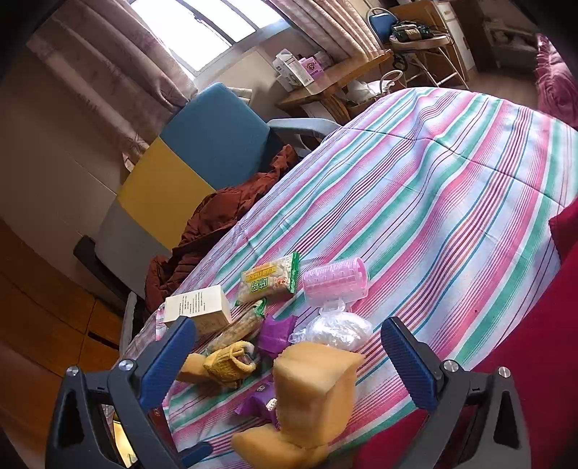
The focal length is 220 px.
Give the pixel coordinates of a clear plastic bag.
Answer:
[333,330]

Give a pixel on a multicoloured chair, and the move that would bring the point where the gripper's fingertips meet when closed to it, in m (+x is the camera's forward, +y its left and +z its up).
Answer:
(202, 158), offset (0.745, 0.378, 0.453)

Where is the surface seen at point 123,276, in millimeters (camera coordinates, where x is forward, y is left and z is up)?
(999, 926, -133)

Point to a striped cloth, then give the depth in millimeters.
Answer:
(433, 188), 219 millimeters

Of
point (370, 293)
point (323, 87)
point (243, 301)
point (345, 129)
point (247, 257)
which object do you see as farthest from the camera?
point (323, 87)

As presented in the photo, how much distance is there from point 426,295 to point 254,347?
0.207 m

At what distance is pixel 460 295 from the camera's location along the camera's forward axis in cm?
14.9

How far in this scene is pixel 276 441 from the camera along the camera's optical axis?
0.423ft

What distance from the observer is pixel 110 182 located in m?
0.954

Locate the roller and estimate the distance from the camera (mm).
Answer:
(333,279), 221 mm

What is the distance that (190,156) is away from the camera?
33.73 inches

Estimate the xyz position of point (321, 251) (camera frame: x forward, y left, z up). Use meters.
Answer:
(0.298, -0.045, 0.001)

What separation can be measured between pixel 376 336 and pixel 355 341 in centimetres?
3.2

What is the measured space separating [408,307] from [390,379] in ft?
0.225

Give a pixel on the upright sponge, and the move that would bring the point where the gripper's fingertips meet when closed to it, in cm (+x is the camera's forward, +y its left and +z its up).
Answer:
(314,389), offset (-0.6, -1.6, -5.1)

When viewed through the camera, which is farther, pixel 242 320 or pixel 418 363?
pixel 242 320

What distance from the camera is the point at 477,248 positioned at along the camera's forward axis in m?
0.158

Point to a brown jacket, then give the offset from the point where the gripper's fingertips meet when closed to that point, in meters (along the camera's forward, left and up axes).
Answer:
(216, 220), offset (0.470, 0.201, 0.128)

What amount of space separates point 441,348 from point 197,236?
2.059 feet

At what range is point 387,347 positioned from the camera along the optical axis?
10.3 cm

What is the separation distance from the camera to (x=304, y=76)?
34.70 inches

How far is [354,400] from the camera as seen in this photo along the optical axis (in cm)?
16.2

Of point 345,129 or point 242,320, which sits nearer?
point 242,320
